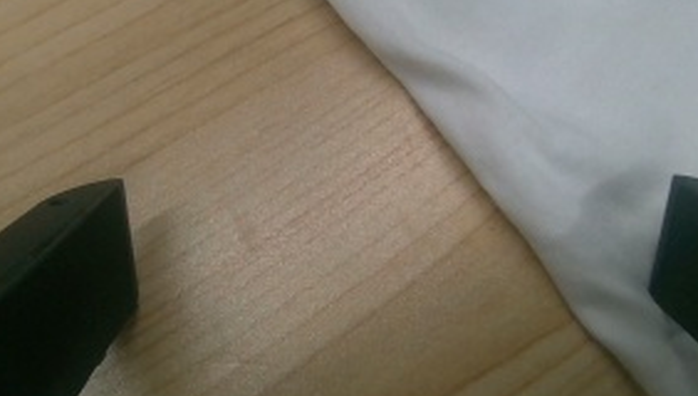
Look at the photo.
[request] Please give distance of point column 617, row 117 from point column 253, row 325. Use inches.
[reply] 3 inches.
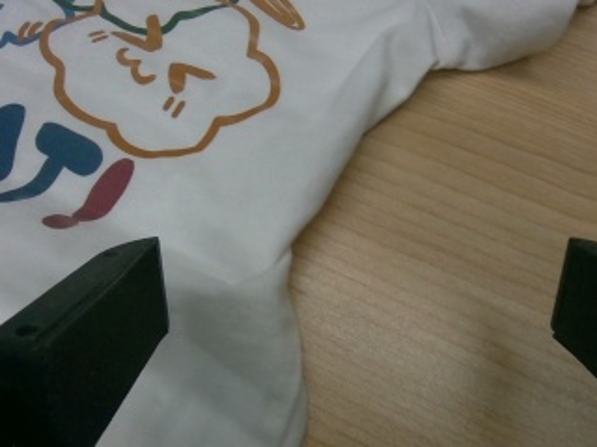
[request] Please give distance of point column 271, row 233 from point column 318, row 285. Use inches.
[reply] 1 inch.
